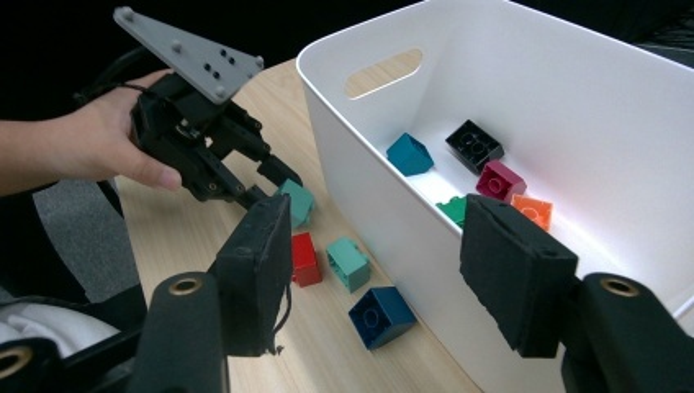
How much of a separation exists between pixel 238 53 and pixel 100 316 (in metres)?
0.33

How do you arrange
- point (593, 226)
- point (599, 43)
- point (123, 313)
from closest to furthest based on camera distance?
point (599, 43) → point (593, 226) → point (123, 313)

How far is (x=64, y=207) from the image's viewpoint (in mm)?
1230

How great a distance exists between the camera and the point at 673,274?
233mm

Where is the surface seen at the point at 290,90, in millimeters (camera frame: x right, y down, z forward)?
(-76, -143, 485)

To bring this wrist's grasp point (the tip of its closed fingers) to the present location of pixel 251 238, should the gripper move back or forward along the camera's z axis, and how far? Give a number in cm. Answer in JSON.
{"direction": "back", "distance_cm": 3.6}

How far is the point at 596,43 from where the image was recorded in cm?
23.7

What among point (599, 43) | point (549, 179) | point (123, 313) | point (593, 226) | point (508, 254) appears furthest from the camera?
point (123, 313)

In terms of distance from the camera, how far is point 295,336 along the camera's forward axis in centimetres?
27.0

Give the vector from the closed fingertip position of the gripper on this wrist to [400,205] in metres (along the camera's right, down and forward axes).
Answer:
(0.019, -0.002, 0.073)

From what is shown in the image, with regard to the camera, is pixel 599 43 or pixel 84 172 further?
pixel 84 172

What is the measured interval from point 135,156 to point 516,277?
0.26 metres

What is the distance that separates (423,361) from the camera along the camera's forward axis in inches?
9.92

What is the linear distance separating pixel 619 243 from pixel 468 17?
221 mm

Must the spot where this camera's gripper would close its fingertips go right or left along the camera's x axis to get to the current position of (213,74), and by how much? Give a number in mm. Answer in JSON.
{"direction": "left", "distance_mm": 98}

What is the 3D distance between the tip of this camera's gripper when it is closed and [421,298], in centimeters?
14.1

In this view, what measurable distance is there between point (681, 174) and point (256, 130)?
0.31 m

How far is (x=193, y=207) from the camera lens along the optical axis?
364 mm

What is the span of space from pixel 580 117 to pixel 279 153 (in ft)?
0.95

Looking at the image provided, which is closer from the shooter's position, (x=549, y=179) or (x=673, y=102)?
(x=673, y=102)

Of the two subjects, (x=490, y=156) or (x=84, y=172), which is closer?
(x=84, y=172)

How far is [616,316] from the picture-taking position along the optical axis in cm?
5.8

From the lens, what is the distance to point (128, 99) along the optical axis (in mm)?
265

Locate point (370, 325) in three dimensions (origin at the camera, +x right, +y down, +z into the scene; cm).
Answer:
(1.8, 9.3, 25.7)

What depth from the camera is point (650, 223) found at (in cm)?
24.9

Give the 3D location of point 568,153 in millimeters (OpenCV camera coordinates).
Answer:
(183, -35, 290)

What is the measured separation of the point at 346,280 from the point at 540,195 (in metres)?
0.20
